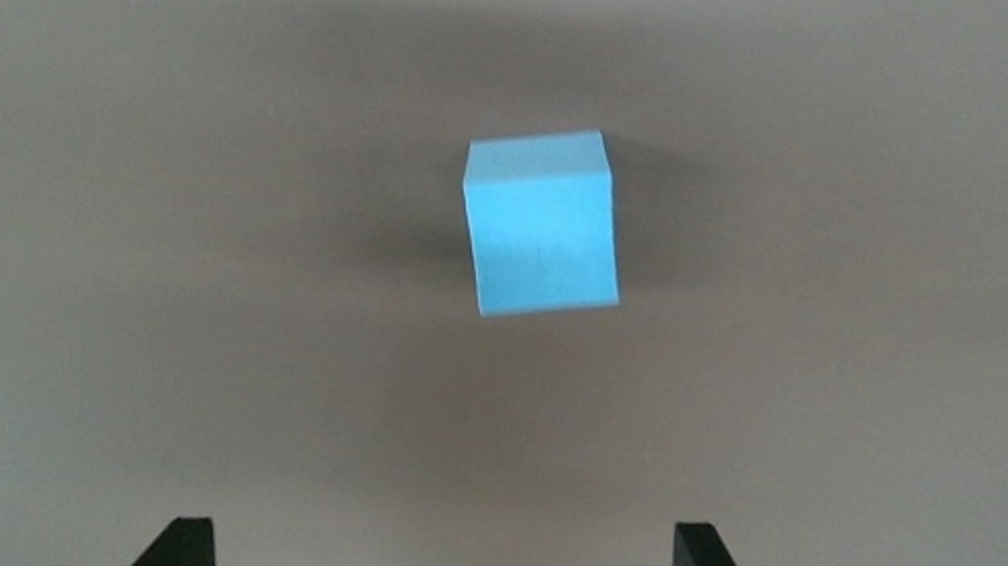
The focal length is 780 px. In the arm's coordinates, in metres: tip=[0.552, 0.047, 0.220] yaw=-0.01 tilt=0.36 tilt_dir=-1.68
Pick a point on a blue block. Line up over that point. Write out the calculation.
Blue block: pixel (537, 193)
Going straight down, the gripper lands at: (484, 215)
Gap right in the image ≈ 0.021 m
Gap up in the image ≈ 0.009 m
Image right, in the arm's axes = (cos(yaw), sin(yaw)) = (cos(-0.01), sin(-0.01)) = (1.000, -0.010)
Image up, in the arm's axes = (-sin(yaw), cos(yaw)) = (0.010, 1.000)
Move = gap right · image right + gap up · image up = 0.021 · (1.000, -0.010) + 0.009 · (0.010, 1.000) = (0.021, 0.009) m
Goal = tip + move = (0.552, 0.047) + (0.021, 0.009) = (0.573, 0.056) m
Length of the move = √(0.021² + 0.009²) = 0.023 m
Lined up before moving (within 0.02 m)? 0.023 ≥ 0.02, so no
